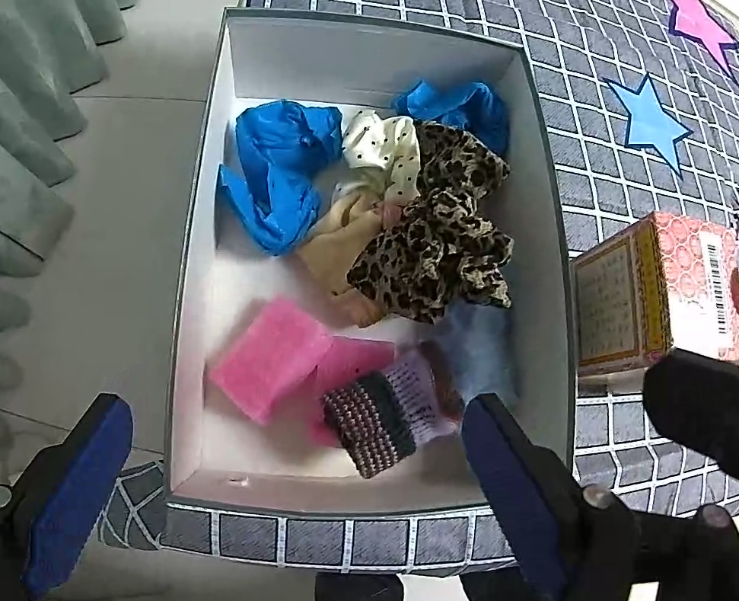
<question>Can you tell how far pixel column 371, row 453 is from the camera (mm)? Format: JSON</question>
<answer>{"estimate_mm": 231}</answer>
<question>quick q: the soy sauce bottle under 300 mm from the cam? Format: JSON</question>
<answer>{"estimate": null}</answer>
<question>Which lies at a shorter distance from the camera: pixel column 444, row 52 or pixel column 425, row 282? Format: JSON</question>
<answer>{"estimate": "pixel column 425, row 282"}</answer>
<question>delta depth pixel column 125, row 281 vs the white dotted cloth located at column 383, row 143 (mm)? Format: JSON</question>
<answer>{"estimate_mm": 523}</answer>
